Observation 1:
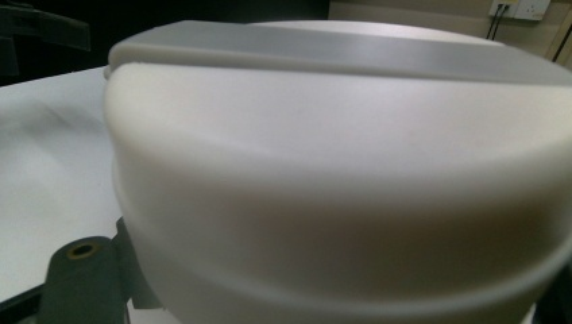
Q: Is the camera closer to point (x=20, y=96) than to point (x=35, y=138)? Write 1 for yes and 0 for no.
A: 0
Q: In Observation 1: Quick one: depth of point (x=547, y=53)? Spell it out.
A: One hundred eleven centimetres
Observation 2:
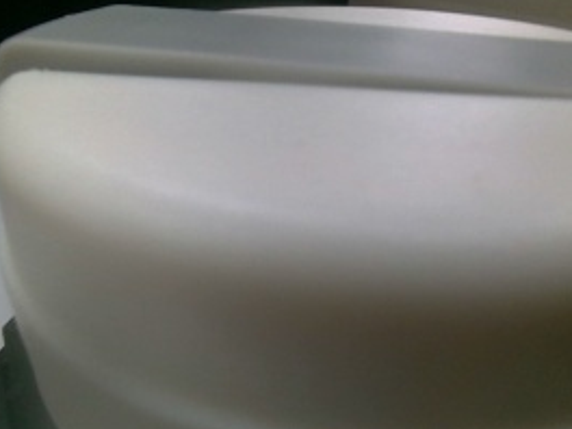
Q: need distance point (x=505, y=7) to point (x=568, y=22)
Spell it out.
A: Sixteen centimetres
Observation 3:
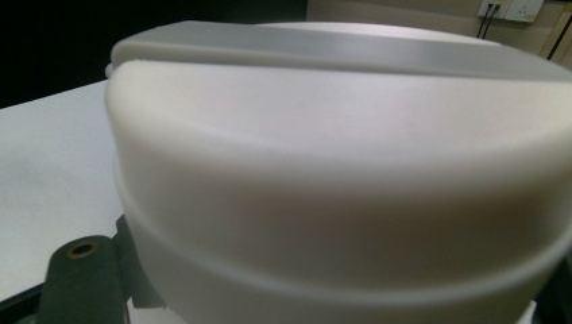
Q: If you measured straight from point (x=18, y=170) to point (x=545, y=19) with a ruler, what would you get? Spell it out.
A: One hundred forty-two centimetres
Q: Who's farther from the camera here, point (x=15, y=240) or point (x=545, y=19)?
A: Point (x=545, y=19)
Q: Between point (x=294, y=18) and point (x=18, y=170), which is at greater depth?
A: Point (x=294, y=18)
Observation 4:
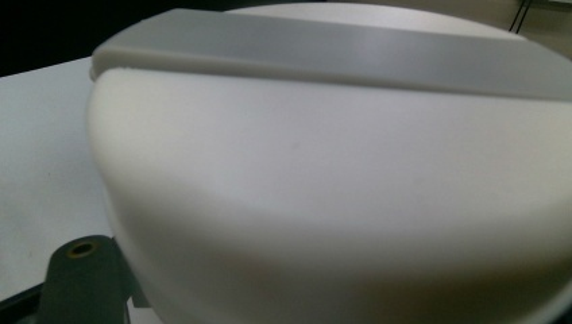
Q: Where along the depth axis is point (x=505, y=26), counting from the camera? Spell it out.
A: One hundred three centimetres
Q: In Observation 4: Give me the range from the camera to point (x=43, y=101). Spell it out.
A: Twenty-eight centimetres
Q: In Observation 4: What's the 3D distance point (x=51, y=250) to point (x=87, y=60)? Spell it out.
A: Thirty centimetres
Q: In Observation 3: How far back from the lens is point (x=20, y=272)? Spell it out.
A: Eighteen centimetres
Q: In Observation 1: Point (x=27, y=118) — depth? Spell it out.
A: Thirty centimetres
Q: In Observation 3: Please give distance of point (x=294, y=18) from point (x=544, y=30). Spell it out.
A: Eighty-six centimetres
